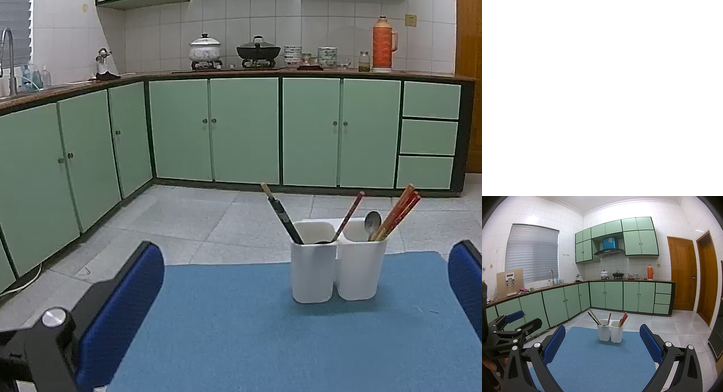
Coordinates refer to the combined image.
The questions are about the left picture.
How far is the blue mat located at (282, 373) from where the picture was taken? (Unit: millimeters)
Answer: Close to 416 mm.
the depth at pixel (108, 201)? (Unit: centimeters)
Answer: Pixel (108, 201) sits about 194.9 cm away.
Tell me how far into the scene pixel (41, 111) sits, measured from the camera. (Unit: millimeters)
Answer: I'd say 1365 mm.
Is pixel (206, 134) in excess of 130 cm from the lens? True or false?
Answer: True
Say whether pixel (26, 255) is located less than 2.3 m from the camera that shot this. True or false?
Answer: True
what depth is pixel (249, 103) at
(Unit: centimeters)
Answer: Around 209.2 cm.
